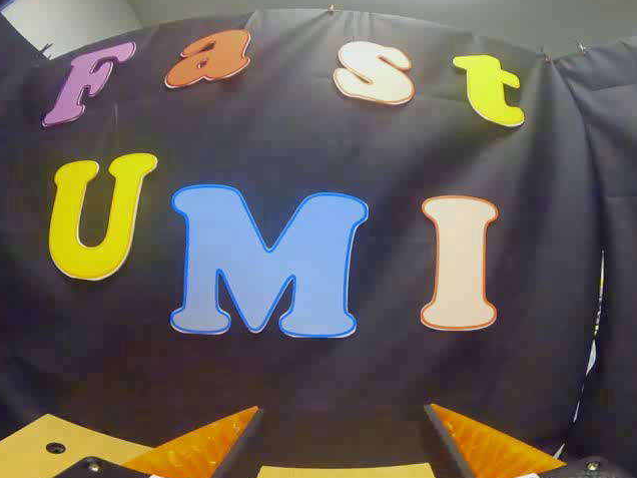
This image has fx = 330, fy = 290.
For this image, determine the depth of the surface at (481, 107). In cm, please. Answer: It's 59.8 centimeters away.
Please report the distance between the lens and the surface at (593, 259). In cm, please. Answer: Looks like 52.3 centimeters.
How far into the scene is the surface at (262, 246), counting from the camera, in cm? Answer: Roughly 56.0 centimeters from the viewpoint.
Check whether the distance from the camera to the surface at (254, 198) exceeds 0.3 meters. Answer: Yes.
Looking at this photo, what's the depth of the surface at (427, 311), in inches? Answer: Maybe 22.5 inches.
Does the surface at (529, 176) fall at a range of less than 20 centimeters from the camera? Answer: No.
